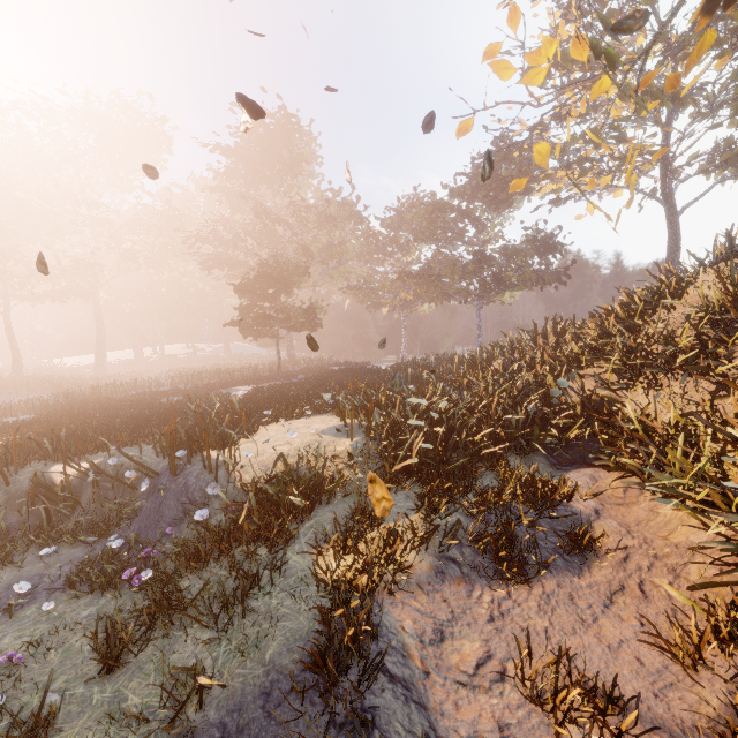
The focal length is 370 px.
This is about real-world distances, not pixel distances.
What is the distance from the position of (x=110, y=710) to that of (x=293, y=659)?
1.95 metres

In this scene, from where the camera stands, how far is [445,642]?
4.48 meters

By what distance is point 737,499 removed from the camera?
4.58m

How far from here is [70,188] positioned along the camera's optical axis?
1813 inches

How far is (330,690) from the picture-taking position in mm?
3381

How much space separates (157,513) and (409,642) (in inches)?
221

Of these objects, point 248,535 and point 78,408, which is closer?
point 248,535

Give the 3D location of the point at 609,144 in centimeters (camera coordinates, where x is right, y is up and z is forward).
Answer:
(1773, 1654, 2722)

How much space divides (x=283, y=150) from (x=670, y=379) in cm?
4408

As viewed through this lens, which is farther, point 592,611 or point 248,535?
point 248,535

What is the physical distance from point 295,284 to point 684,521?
24.2 meters

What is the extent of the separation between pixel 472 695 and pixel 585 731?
1017 millimetres

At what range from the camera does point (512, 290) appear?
31672 mm

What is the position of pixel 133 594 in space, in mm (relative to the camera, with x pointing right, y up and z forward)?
(-3647, -3487, 5707)

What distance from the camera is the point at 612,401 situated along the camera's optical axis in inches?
371

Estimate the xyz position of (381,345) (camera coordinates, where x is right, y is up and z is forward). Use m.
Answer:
(0.31, 0.60, 9.38)

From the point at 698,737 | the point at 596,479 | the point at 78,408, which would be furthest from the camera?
the point at 78,408

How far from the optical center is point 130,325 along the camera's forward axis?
72.7 metres

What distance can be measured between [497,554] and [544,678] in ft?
6.80

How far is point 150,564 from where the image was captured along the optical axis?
572 centimetres

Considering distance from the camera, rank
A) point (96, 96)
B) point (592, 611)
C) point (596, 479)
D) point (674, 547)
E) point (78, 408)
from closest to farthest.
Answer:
point (592, 611) → point (674, 547) → point (596, 479) → point (78, 408) → point (96, 96)

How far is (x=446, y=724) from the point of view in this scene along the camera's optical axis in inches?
137
